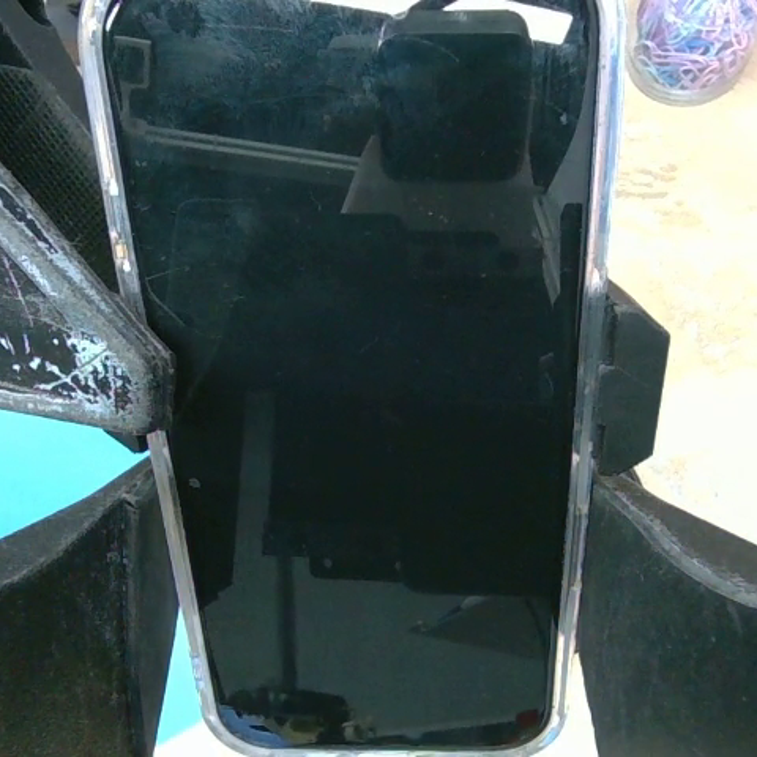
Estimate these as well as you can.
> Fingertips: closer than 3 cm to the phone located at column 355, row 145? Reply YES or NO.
NO
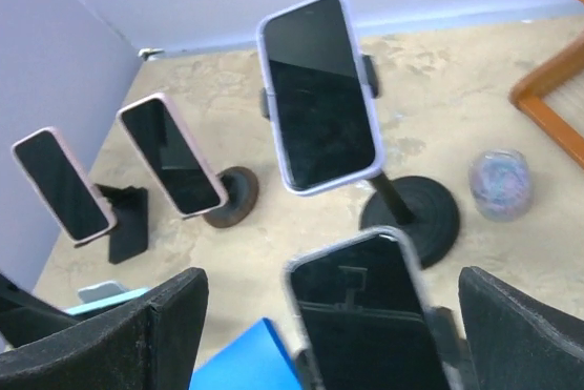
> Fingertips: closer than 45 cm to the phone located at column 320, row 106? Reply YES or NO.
YES
